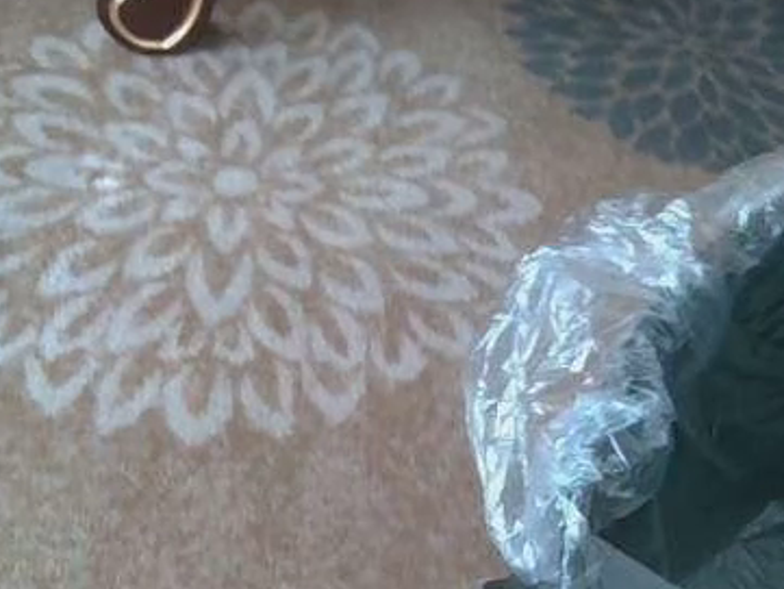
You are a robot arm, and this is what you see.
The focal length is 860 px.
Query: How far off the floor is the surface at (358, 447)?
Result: 0.0 centimeters
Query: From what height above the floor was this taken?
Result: 46.6 centimeters
